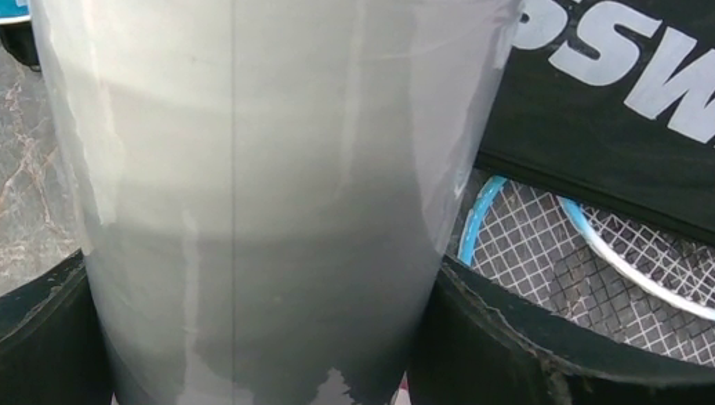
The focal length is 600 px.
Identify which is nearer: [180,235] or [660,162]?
[180,235]

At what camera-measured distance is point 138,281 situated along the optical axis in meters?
0.080

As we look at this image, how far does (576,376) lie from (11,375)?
0.067 m

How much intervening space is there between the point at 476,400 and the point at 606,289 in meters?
0.314

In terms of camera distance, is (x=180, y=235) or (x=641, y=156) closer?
(x=180, y=235)

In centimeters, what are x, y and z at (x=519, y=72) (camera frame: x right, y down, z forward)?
(8.3, -6.8, 32.4)

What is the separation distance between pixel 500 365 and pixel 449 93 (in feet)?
0.127

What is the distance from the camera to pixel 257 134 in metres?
0.061

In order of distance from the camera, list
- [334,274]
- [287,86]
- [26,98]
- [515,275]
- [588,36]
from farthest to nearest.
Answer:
[515,275]
[588,36]
[26,98]
[334,274]
[287,86]

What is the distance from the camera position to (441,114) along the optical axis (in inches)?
2.70

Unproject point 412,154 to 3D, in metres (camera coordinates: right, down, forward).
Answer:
(0.006, -0.006, 0.070)

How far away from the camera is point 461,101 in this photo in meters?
0.070

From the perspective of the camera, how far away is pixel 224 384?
0.093m

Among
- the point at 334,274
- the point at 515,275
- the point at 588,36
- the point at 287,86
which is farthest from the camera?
the point at 515,275

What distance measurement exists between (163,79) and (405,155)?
0.093ft

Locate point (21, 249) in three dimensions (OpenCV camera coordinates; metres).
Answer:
(-0.179, 0.025, 0.296)

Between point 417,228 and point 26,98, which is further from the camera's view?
point 26,98

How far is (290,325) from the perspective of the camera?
0.275 ft

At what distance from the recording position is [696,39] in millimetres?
340

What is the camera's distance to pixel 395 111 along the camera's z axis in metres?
0.064

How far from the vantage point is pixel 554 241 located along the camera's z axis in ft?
1.208

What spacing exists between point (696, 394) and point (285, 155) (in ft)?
0.132
